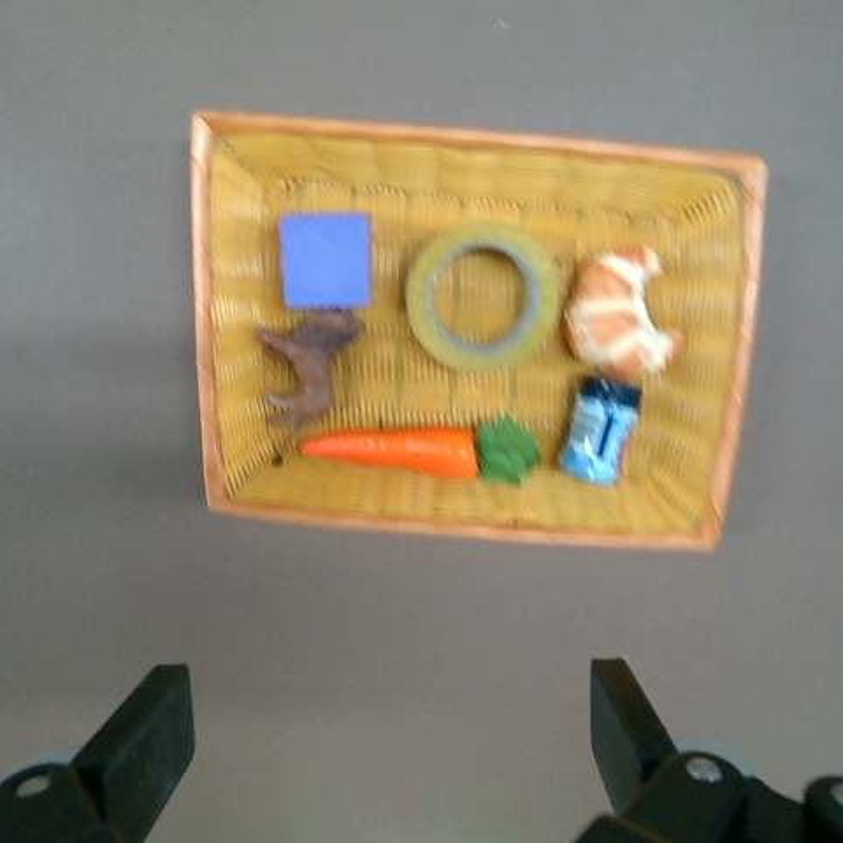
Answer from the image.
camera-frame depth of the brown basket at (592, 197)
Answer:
19.6 inches
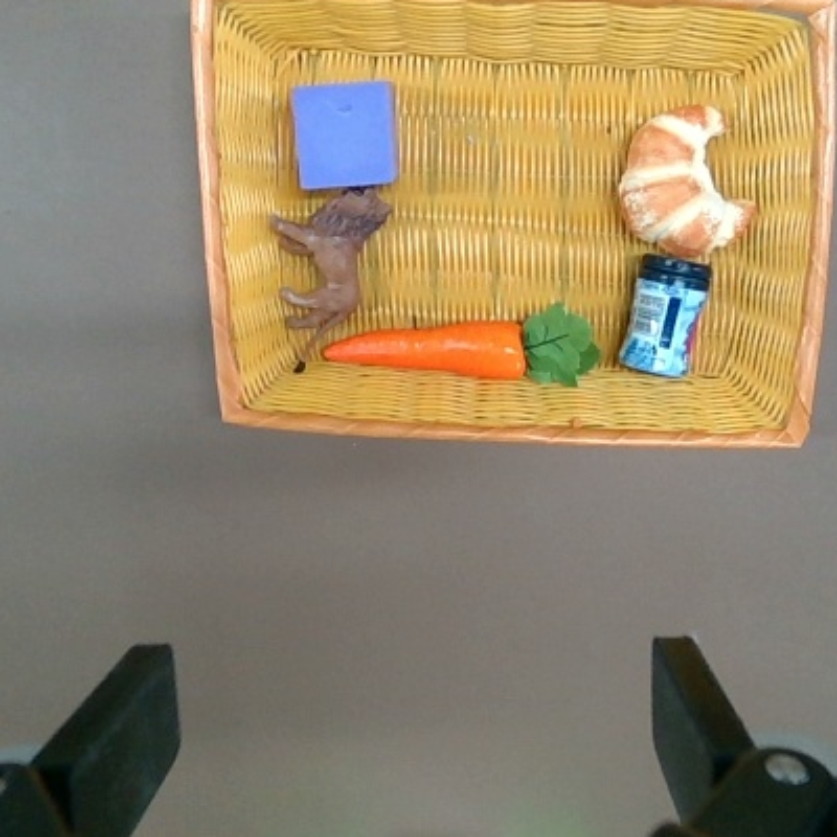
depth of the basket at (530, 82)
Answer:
21.5 inches
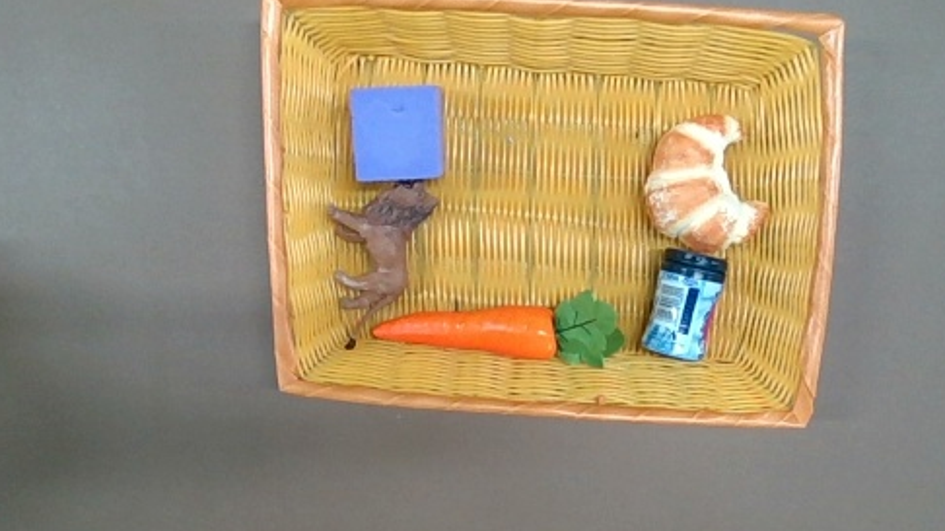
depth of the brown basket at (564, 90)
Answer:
22.1 inches
